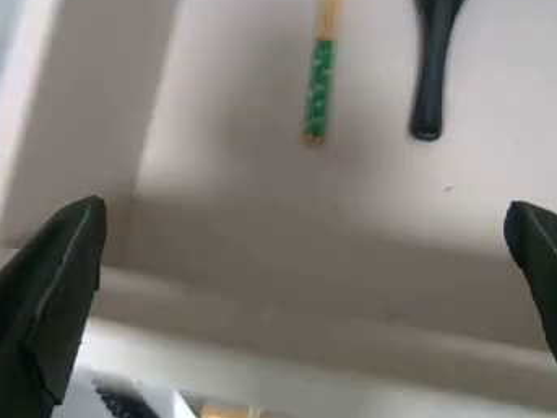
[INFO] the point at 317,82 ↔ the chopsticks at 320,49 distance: 2.5cm
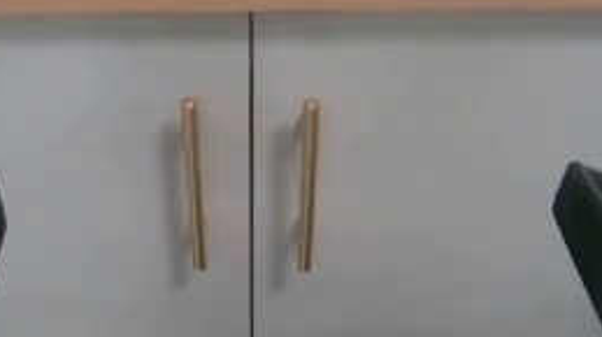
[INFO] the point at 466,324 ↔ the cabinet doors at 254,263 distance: 19.9cm
